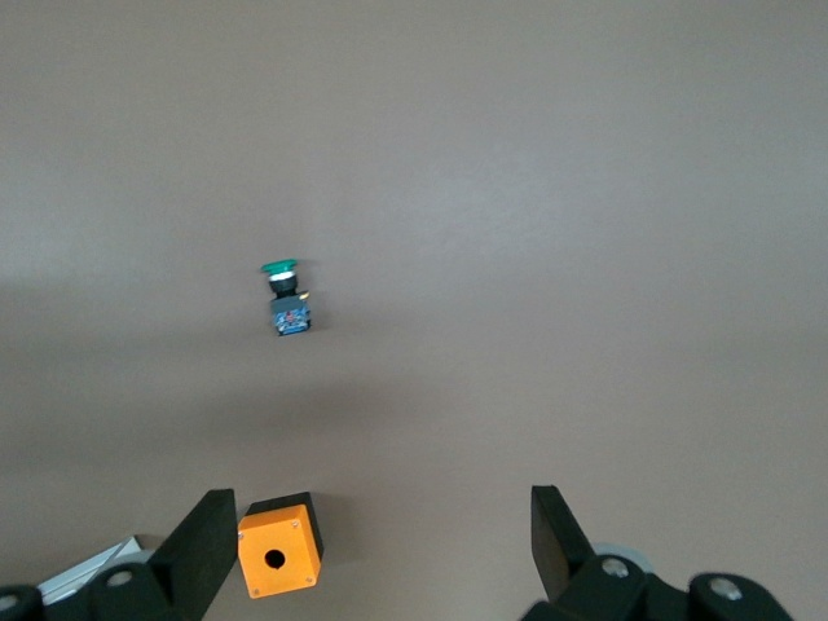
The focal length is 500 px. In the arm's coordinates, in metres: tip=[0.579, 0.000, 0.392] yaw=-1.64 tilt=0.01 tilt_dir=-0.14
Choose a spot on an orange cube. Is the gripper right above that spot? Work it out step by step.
Orange cube: at (278, 545)
Going straight down, the gripper lands at: (403, 329)
Offset right in the picture ≈ -0.133 m
Offset up in the picture ≈ -0.218 m
Picture right, in the arm's axes = (cos(yaw), sin(yaw)) = (cos(-1.64), sin(-1.64)) = (-0.069, -0.998)
Picture up, in the arm's axes = (-sin(yaw), cos(yaw)) = (0.998, -0.069)
Move = offset right × picture right + offset up × picture up = -0.133 × (-0.069, -0.998) + (-0.218) × (0.998, -0.069) = (-0.208, 0.148) m
New position = tip + move = (0.579, 0.000) + (-0.208, 0.148) = (0.371, 0.148) m
Distance to move = √((-0.208)² + 0.148²) = 0.255 m
Lined up (within 0.02 m)? 0.255 ≥ 0.02, so no
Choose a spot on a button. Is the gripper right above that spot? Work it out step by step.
Button: at (287, 295)
Going straight down, the gripper lands at: (403, 329)
Offset right in the picture ≈ -0.122 m
Offset up in the picture ≈ 0.042 m
Picture right, in the arm's axes = (cos(yaw), sin(yaw)) = (cos(-1.64), sin(-1.64)) = (-0.069, -0.998)
Picture up, in the arm's axes = (-sin(yaw), cos(yaw)) = (0.998, -0.069)
Move = offset right × picture right + offset up × picture up = -0.122 × (-0.069, -0.998) + 0.042 × (0.998, -0.069) = (0.050, 0.119) m
New position = tip + move = (0.579, 0.000) + (0.050, 0.119) = (0.629, 0.119) m
Distance to move = √(0.050² + 0.119²) = 0.129 m
Lined up (within 0.02 m)? 0.129 ≥ 0.02, so no
